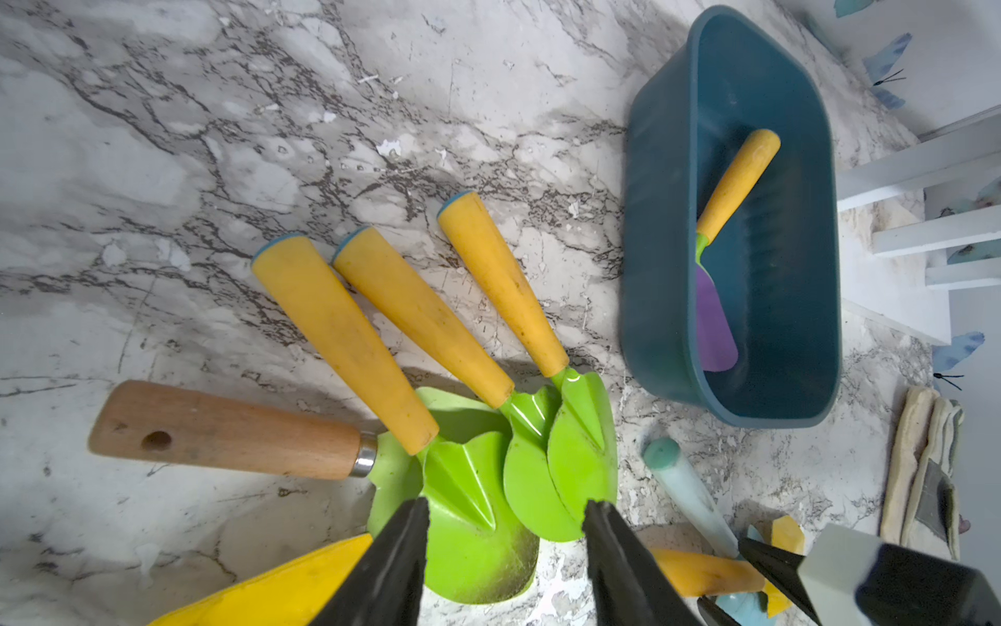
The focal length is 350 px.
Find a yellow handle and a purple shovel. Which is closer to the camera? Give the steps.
Yellow handle: pixel (464, 218), depth ≈ 17.6 cm
Purple shovel: pixel (717, 346), depth ≈ 26.5 cm
Comparison: 17.6 < 26.5
Answer: yellow handle
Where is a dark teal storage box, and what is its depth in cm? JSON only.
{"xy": [731, 85], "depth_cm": 27.0}
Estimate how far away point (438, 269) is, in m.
0.193
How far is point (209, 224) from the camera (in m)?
0.150
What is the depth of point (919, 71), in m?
0.485
